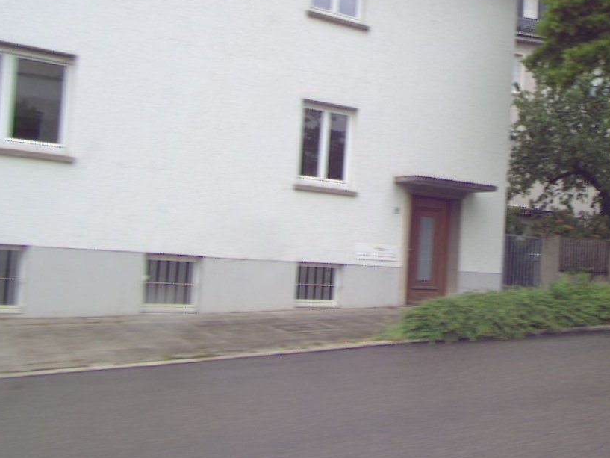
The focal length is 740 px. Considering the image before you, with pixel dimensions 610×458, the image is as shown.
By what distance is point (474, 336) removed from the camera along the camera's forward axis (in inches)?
413

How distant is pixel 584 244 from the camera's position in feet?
56.7

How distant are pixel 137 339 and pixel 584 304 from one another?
6.84 metres

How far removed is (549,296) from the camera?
11.3 m

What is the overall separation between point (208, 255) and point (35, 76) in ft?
19.4

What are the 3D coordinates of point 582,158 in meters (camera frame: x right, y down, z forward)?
(8.19, -1.98, 20.94)

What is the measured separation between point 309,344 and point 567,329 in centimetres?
423

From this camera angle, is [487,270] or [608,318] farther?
[487,270]

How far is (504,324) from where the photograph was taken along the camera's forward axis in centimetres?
1078

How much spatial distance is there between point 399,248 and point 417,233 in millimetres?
804

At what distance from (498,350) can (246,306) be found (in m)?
5.20

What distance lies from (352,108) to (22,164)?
5.82 meters

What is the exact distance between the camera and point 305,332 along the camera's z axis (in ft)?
34.2

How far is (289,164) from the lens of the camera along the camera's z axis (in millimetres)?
13169

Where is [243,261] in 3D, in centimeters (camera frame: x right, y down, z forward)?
(-103, 53, 1284)

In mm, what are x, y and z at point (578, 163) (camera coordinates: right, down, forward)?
(7898, -1813, 20550)

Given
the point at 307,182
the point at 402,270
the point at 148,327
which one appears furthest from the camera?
the point at 402,270

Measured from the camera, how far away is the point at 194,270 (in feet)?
41.4

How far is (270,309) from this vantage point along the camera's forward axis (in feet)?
41.0

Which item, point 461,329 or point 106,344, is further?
point 461,329

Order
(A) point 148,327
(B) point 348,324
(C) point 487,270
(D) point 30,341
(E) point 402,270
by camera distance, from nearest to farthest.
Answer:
(D) point 30,341 < (A) point 148,327 < (B) point 348,324 < (E) point 402,270 < (C) point 487,270

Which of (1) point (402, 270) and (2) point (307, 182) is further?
(1) point (402, 270)

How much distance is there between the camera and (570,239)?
16956 millimetres
